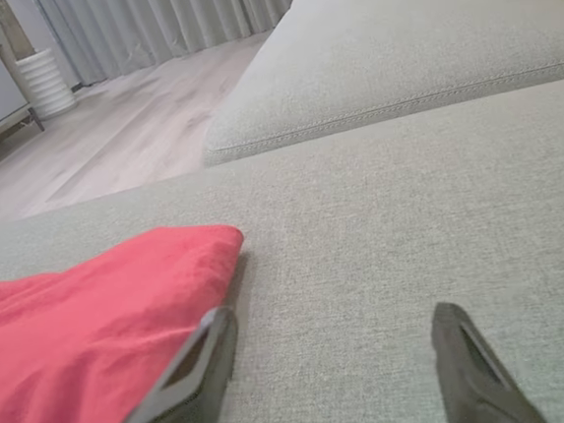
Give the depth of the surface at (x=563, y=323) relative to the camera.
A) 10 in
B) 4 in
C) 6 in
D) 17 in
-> C
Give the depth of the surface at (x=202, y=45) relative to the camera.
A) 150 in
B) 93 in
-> A
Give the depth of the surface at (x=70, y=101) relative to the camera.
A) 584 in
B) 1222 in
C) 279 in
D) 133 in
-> D
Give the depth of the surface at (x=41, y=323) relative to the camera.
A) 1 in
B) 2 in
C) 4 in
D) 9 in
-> D
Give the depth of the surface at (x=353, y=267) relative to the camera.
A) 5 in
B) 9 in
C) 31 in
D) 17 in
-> B
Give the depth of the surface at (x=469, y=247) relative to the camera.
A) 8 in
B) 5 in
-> A
